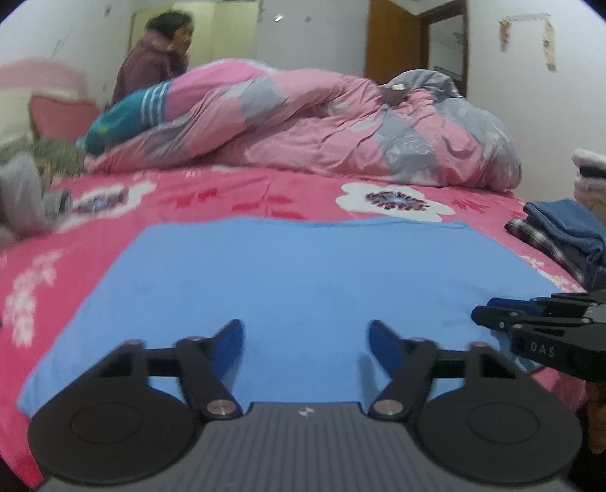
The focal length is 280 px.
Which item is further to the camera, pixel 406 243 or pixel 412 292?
pixel 406 243

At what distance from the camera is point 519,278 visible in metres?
0.257

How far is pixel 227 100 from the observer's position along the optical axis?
2.151ft

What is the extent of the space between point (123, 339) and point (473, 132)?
36.86 inches

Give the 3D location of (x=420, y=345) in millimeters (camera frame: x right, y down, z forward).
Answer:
(42, 31, 94)

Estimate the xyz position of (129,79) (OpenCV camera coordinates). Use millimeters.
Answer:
(-684, -703, 777)

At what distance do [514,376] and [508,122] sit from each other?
2097mm

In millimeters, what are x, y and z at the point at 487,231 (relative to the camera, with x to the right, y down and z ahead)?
(315, -49, 413)

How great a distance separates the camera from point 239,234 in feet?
1.041

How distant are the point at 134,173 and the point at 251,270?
63.7 centimetres

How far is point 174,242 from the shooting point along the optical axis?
0.288 metres

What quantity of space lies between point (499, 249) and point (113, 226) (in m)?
0.555

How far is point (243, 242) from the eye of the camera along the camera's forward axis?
0.300m

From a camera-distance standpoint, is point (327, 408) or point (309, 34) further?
point (309, 34)

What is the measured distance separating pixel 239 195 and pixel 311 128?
36.9 cm

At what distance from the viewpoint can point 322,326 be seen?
193mm

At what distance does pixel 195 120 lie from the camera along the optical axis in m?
0.650

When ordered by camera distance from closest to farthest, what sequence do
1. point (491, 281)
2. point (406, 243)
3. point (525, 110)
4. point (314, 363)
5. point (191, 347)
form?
1. point (191, 347)
2. point (314, 363)
3. point (491, 281)
4. point (406, 243)
5. point (525, 110)

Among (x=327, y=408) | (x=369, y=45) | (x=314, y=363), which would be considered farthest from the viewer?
(x=369, y=45)

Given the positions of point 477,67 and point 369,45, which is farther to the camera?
point 369,45

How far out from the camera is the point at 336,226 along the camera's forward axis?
14.34 inches

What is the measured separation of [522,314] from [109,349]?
0.293m

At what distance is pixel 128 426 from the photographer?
0.046 metres
